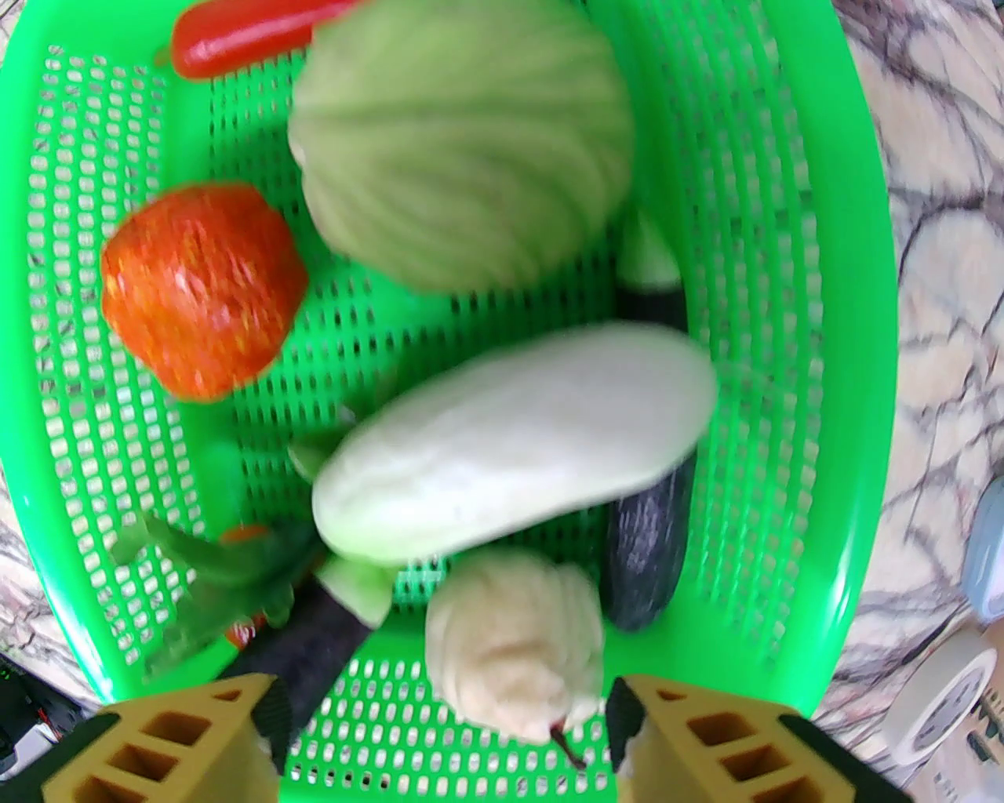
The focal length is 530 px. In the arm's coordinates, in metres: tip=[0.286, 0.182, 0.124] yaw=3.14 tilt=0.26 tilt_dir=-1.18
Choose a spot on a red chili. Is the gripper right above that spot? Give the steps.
Red chili: pixel (251, 31)
Where the gripper would land: (482, 529)
Gap right in the picture ≈ -0.086 m
Gap up in the picture ≈ 0.173 m
Picture right, in the arm's axes = (cos(yaw), sin(yaw)) = (cos(3.14), sin(3.14)) = (-1.000, 0.002)
Picture up, in the arm's axes = (-sin(yaw), cos(yaw)) = (-0.002, -1.000)
Move = gap right · picture right + gap up · picture up = -0.086 · (-1.000, 0.002) + 0.173 · (-0.002, -1.000) = (0.086, -0.173) m
Goal = tip + move = (0.286, 0.182) + (0.086, -0.173) = (0.372, 0.009) m
Distance to move = √(0.086² + (-0.173)²) = 0.193 m
Lined up (within 0.02 m)? 0.193 ≥ 0.02, so no
